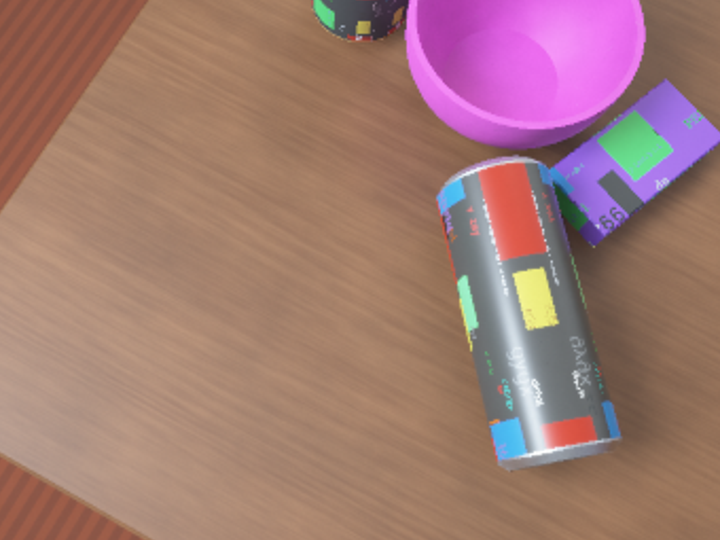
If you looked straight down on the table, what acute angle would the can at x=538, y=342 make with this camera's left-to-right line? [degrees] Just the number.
79

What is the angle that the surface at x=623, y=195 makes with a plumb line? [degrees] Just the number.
90

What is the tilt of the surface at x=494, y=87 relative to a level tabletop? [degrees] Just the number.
0

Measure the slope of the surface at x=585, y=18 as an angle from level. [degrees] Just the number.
63

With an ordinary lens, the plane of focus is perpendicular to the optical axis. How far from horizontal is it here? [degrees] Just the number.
19

